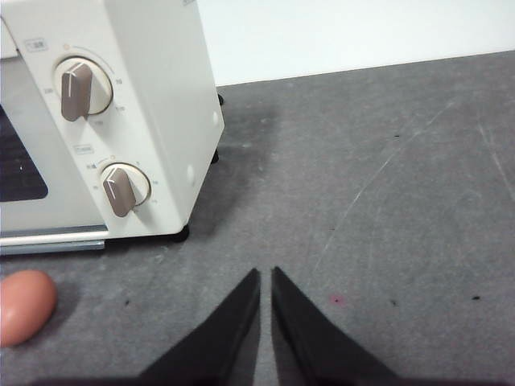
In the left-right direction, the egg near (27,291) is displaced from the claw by 0.17m to the left.
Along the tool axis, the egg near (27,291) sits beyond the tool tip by 0.11m.
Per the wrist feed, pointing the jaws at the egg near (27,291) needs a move down.
